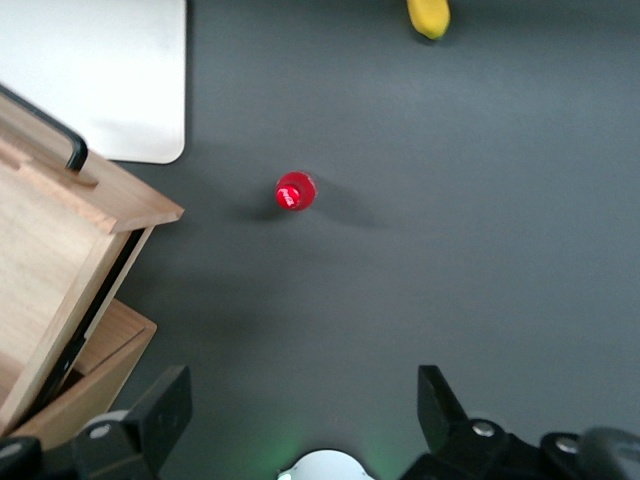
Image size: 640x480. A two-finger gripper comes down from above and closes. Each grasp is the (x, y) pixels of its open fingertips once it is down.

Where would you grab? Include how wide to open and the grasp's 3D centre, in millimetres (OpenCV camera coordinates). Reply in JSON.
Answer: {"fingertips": [[264, 208], [321, 179]], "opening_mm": 78, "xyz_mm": [-39, -56, 469]}

